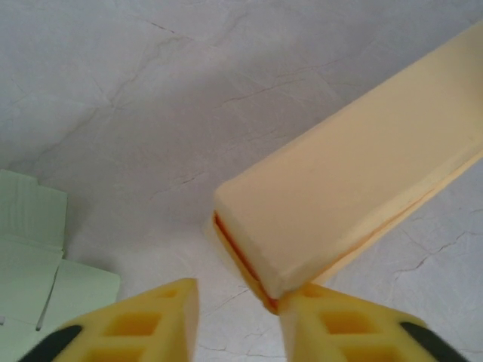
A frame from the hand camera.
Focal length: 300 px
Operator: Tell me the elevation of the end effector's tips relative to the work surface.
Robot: Roughly 99 millimeters.
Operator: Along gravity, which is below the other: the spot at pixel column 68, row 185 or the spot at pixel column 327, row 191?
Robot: The spot at pixel column 68, row 185.
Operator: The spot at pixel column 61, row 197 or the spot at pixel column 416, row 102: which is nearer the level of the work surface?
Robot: The spot at pixel column 61, row 197.
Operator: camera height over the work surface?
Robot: Roughly 195 millimeters.
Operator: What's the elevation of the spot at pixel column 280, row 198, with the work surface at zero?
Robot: Roughly 104 millimeters.
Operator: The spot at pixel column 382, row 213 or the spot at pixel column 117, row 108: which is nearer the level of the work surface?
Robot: The spot at pixel column 117, row 108.
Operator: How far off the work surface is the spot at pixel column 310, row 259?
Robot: Roughly 111 millimeters.
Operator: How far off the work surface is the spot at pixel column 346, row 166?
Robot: Roughly 106 millimeters.
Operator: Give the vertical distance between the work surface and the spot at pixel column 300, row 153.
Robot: Roughly 104 millimeters.
